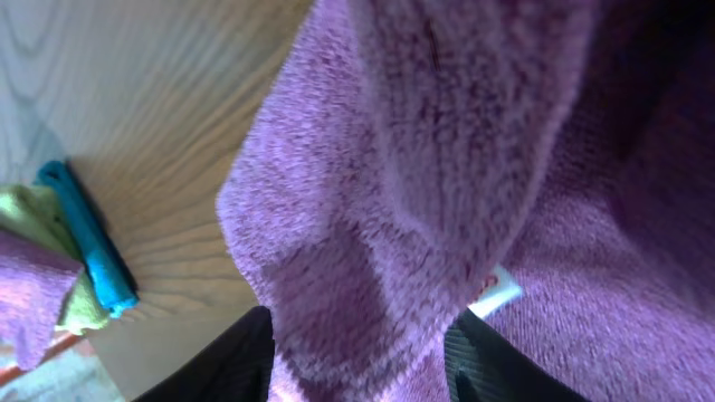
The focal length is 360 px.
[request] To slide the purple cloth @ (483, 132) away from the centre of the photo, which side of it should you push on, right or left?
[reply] left
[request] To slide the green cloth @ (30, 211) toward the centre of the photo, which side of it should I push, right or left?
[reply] left
